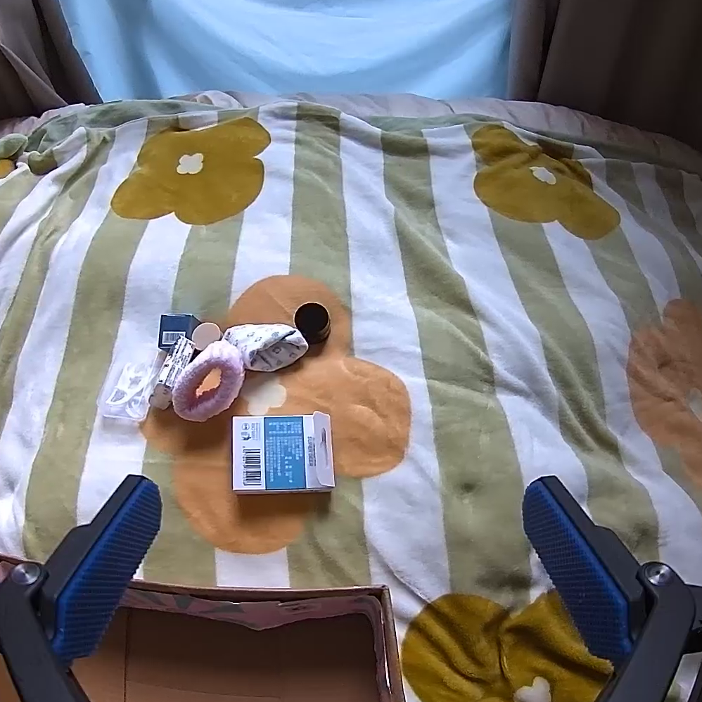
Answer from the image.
Quick check: is the blue-and-white carton at x=283, y=454 more than 21 centimeters wide?
[A] No
[B] Yes
Answer:
[A] No
Say whether the blue-and-white carton at x=283, y=454 appears up or down from the cardboard box at x=387, y=637 in the image.
[A] up
[B] down
Answer:
[A] up
Thinking about the cardboard box at x=387, y=637, would the blue-and-white carton at x=283, y=454 need to go farther away from the camera or closer to the camera to end up in the same spot?
[A] closer
[B] farther
Answer:
[A] closer
